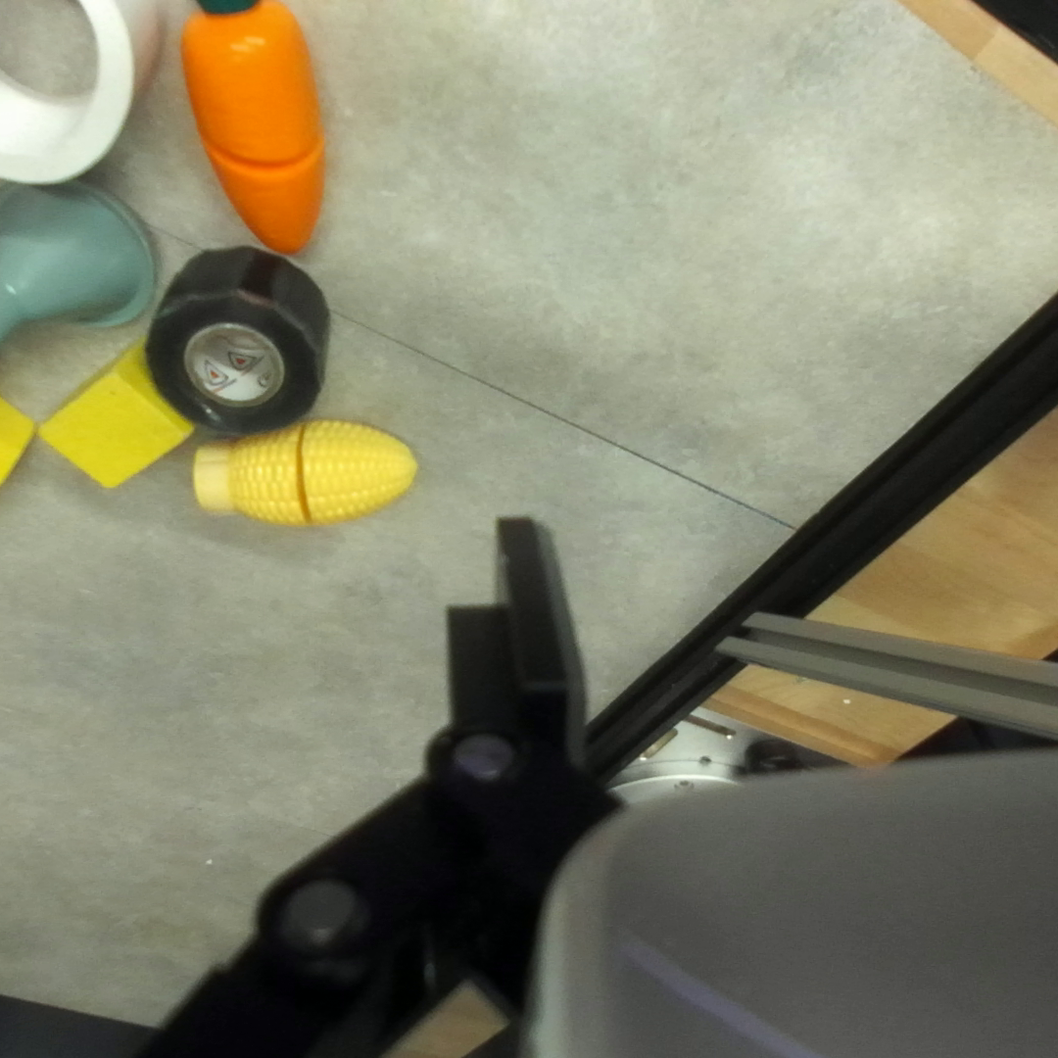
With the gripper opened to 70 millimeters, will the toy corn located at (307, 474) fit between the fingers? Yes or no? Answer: yes
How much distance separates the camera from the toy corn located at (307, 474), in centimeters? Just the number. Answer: 36.2
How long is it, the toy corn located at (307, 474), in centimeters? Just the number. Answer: 8.0
